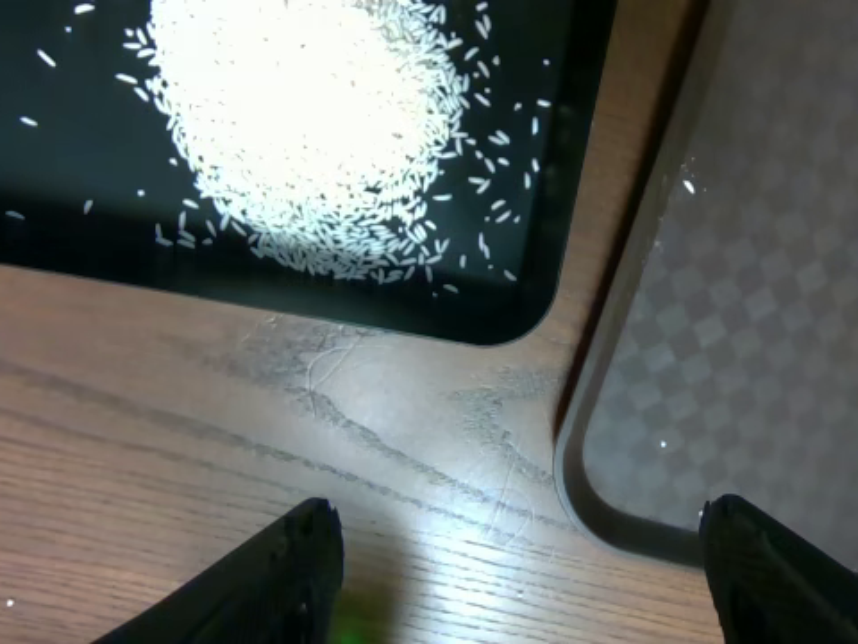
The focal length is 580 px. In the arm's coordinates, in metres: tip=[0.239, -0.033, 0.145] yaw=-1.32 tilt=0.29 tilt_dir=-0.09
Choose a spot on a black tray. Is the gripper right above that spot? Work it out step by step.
Black tray: pixel (31, 170)
Spot straight below the gripper: (480, 349)
Error right in the image ≈ -0.171 m
Error up in the image ≈ 0.067 m
Image right, in the arm's axes = (cos(yaw), sin(yaw)) = (cos(-1.32), sin(-1.32)) = (0.248, -0.969)
Image up, in the arm's axes = (-sin(yaw), cos(yaw)) = (0.969, 0.248)
Move = error right × image right + error up × image up = -0.171 × (0.248, -0.969) + 0.067 × (0.969, 0.248) = (0.023, 0.182) m
Target = tip + move = (0.239, -0.033) + (0.023, 0.182) = (0.262, 0.149) m
Length of the move = √(0.023² + 0.182²) = 0.183 m
Lined up (within 0.02 m)? 0.183 ≥ 0.02, so no
